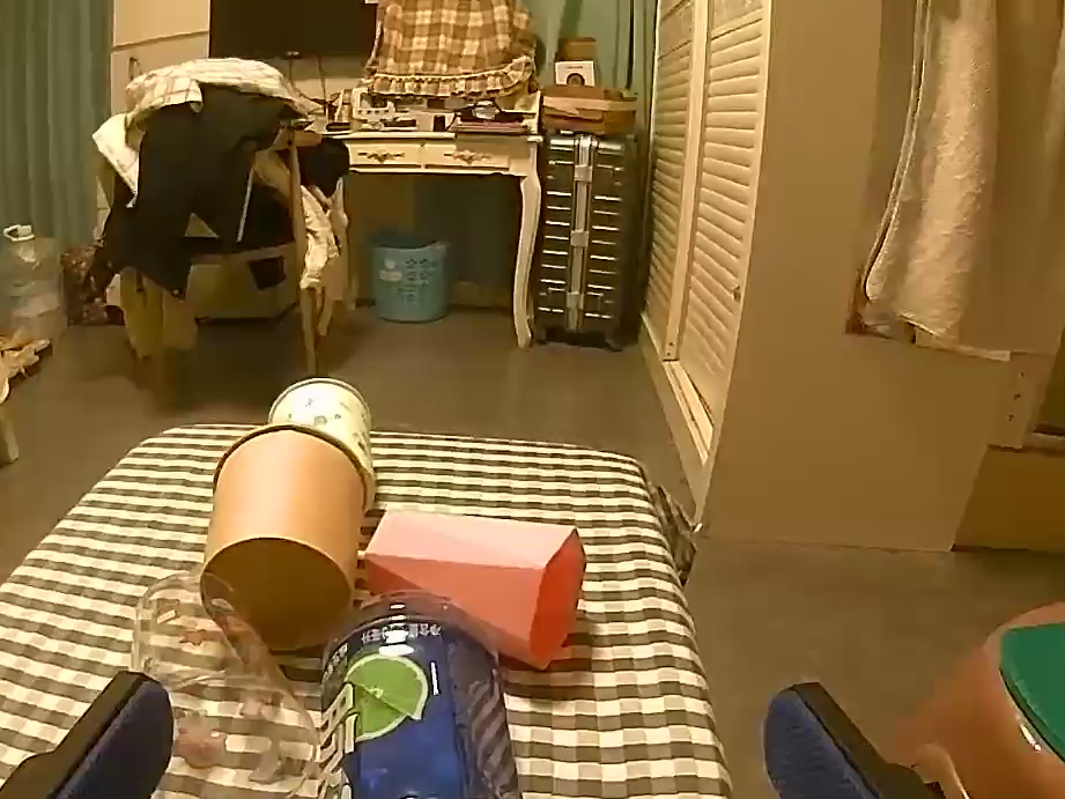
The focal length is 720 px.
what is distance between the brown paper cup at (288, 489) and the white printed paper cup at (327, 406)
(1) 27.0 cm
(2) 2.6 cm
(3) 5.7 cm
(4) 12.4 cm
4
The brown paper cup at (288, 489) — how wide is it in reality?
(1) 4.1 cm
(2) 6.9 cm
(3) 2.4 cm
2
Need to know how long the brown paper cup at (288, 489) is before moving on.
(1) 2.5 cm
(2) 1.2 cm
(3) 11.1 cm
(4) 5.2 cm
3
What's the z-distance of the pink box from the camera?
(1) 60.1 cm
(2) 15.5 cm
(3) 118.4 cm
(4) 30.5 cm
4
